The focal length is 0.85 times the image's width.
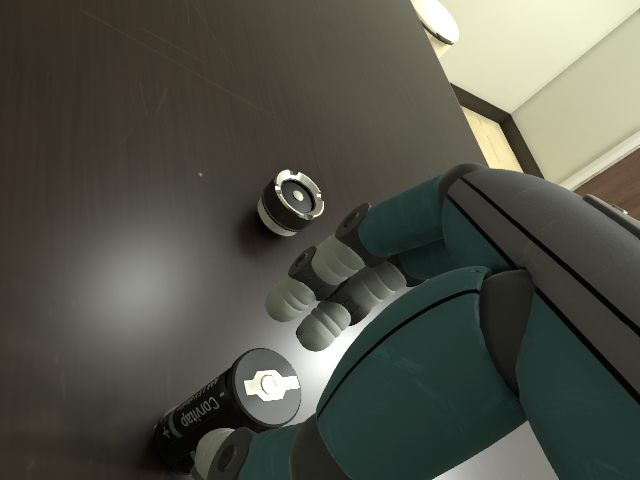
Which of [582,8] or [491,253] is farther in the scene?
[582,8]

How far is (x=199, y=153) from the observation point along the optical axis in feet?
0.87

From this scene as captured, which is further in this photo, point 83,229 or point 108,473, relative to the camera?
point 83,229

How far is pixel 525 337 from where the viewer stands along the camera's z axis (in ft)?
0.23

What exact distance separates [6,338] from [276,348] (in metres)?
0.10

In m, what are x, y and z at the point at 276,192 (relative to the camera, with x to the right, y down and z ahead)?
(-0.020, -0.021, 0.247)

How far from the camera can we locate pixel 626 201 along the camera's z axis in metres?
2.32

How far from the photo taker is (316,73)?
0.38 meters

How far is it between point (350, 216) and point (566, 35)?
2.70 m

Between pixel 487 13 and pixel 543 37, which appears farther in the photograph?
pixel 543 37

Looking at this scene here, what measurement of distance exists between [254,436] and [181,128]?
18.8 cm

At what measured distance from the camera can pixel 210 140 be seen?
0.27 m

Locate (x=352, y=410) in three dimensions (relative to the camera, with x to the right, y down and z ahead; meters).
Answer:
(0.005, 0.026, 0.083)

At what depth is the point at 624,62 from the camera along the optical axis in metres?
2.42

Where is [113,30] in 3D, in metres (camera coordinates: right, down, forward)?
(-0.103, -0.105, 0.274)

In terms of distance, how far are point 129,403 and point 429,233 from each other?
0.12m

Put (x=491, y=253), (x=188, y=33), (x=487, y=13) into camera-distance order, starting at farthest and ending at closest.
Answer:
(x=487, y=13) → (x=188, y=33) → (x=491, y=253)

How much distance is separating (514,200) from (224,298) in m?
0.16

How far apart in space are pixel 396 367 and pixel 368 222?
6.8 cm

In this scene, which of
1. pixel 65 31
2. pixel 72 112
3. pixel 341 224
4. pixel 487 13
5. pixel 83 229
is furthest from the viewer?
pixel 487 13

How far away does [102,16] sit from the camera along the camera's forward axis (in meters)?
0.28

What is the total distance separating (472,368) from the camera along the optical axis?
0.07 m

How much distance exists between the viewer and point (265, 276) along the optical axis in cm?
24.8
